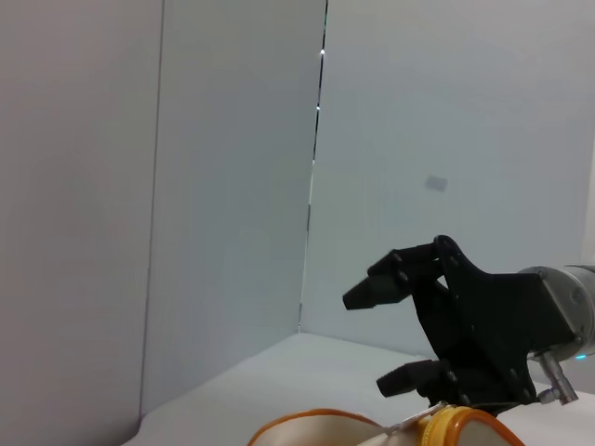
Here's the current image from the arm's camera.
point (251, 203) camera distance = 75 centimeters
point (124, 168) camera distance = 52 centimeters
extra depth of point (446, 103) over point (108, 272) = 34 centimeters
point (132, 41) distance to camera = 51 centimeters
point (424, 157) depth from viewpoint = 87 centimeters
